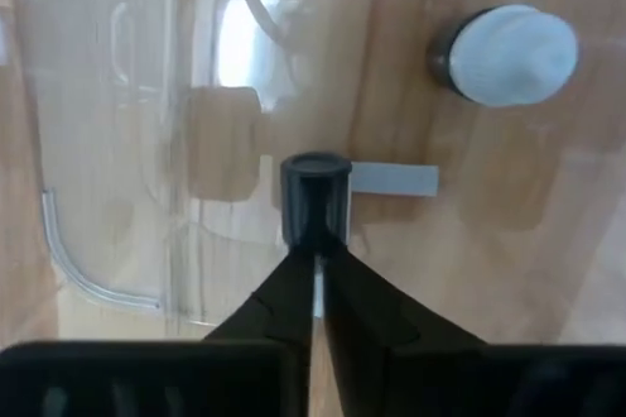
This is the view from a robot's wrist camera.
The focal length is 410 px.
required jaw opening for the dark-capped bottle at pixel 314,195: 0.017m
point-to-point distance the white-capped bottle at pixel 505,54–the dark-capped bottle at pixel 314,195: 0.050m
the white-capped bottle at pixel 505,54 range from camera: 0.080m
